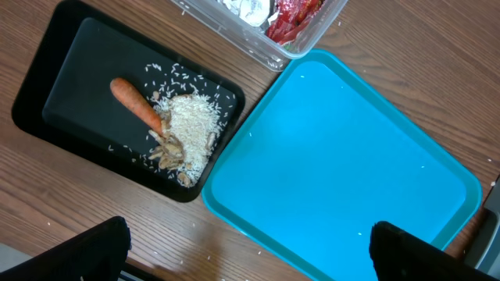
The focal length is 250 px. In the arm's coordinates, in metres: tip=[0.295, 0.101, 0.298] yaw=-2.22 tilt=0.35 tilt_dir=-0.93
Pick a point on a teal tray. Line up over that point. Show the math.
Teal tray: pixel (330, 167)
Where the gripper would land: (230, 140)
Offset right in the picture ≈ 0.162 m
Offset up in the picture ≈ -0.045 m
Picture right, in the arm's axes = (cos(yaw), sin(yaw)) = (cos(-2.22), sin(-2.22)) = (-0.605, -0.797)
Picture up, in the arm's axes = (-sin(yaw), cos(yaw)) = (0.797, -0.605)
Move = offset right · picture right + offset up · picture up = 0.162 · (-0.605, -0.797) + (-0.045) · (0.797, -0.605) = (-0.134, -0.102) m
New position = tip + move = (0.295, 0.101) + (-0.134, -0.102) = (0.161, -0.001) m
Distance to move = √((-0.134)² + (-0.102)²) = 0.168 m
Lined up already (within 0.02 m)? 0.168 ≥ 0.02, so no
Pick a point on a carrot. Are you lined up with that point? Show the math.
Carrot: pixel (126, 93)
Where the gripper would land: (230, 140)
Offset right in the picture ≈ -0.143 m
Offset up in the picture ≈ 0.067 m
Picture right, in the arm's axes = (cos(yaw), sin(yaw)) = (cos(-2.22), sin(-2.22)) = (-0.605, -0.797)
Picture up, in the arm's axes = (-sin(yaw), cos(yaw)) = (0.797, -0.605)
Move = offset right · picture right + offset up · picture up = -0.143 · (-0.605, -0.797) + 0.067 · (0.797, -0.605) = (0.140, 0.073) m
New position = tip + move = (0.295, 0.101) + (0.140, 0.073) = (0.435, 0.174) m
Distance to move = √(0.140² + 0.073²) = 0.158 m
Lined up (within 0.02 m)? 0.158 ≥ 0.02, so no
